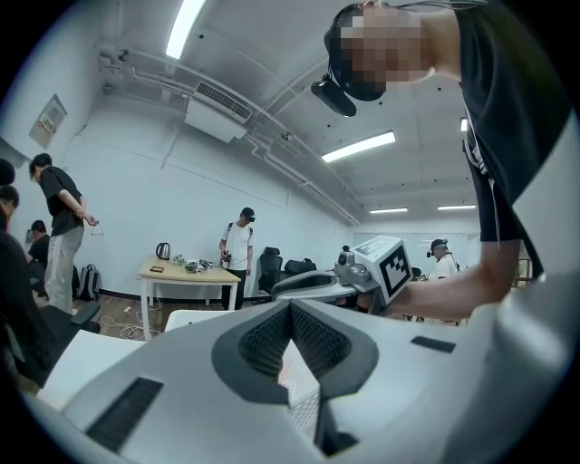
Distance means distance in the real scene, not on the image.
What's the length of the vector from pixel (219, 127) to pixel (324, 233)? Write numbers in words. -> Four hundred four centimetres.
How far away from the viewer does pixel (299, 160) sit? Write numbers in words. -> Three hundred thirty-four centimetres.
depth from camera for pixel (219, 127)
Write numbers in words. -> One hundred seventy-six centimetres.
How far off is pixel (324, 233) from whoever took this picture? Write numbers in words. -> Four hundred fifty-six centimetres.
How long would a straight line from pixel (297, 159) to pixel (174, 308) be? Write numbers in words. -> Four hundred one centimetres.
Along the viewing direction, how far away is pixel (378, 151)? Write numbers in words. -> Two hundred seventy-seven centimetres.
Which sits closer to the camera, pixel (174, 308) or pixel (304, 187), in this frame? -> Pixel (174, 308).
